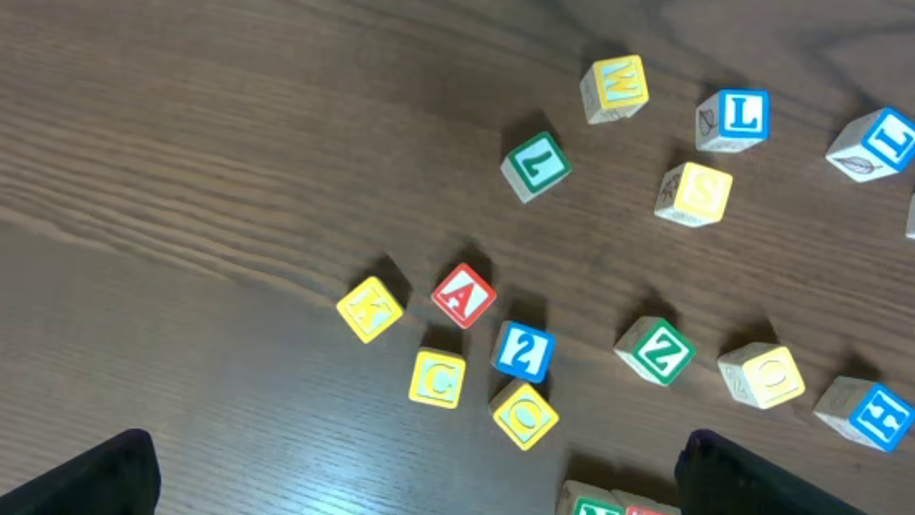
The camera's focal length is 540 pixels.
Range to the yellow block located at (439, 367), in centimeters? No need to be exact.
32
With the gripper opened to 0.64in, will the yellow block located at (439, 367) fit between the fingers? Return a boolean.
False
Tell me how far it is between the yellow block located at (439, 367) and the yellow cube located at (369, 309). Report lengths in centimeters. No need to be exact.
5
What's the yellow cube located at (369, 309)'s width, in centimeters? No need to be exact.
3
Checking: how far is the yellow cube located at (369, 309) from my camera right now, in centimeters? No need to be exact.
33
